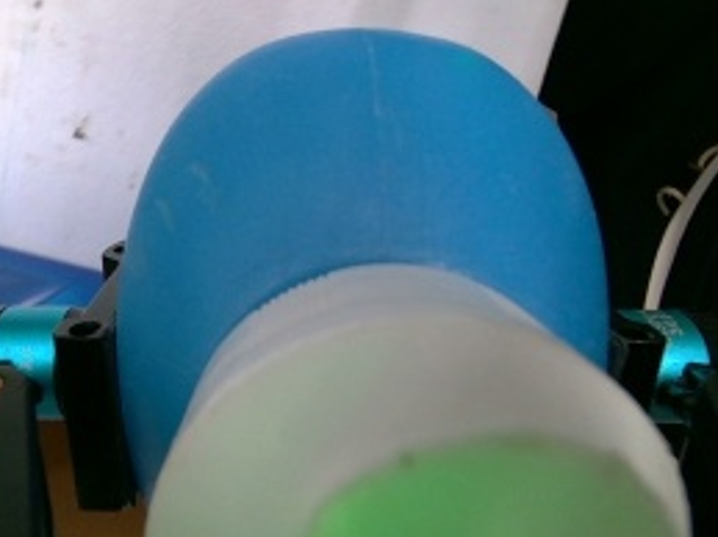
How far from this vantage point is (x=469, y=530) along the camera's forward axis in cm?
5.7

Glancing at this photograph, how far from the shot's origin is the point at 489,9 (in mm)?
355

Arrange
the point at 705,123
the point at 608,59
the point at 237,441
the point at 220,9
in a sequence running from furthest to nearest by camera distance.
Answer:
the point at 705,123 → the point at 608,59 → the point at 220,9 → the point at 237,441

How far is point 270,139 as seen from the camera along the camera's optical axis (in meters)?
0.091

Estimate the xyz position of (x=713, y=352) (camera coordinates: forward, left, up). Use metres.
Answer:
(0.110, -0.059, -0.014)

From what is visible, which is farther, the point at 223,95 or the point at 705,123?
the point at 705,123

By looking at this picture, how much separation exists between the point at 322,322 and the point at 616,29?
0.426 m

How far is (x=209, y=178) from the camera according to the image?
0.299 feet

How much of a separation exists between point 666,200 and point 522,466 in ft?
1.620

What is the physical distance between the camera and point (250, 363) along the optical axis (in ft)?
0.211

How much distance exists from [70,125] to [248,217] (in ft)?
0.989

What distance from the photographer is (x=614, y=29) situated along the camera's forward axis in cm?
41.9

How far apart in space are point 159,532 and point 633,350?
0.083 metres

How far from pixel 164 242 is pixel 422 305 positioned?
0.146 ft

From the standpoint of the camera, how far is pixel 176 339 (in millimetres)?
88

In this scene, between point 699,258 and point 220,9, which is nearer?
point 220,9

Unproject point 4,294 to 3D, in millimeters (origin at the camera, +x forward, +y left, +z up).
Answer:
(269, 170, -13)

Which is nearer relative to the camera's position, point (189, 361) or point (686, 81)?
point (189, 361)

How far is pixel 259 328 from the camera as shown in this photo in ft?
0.238

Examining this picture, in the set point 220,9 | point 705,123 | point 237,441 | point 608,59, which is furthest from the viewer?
point 705,123

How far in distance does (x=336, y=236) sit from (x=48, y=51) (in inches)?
12.65

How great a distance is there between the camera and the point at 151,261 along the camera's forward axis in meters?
0.092

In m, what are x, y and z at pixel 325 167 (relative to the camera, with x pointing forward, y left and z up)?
(0.088, 0.005, 0.015)
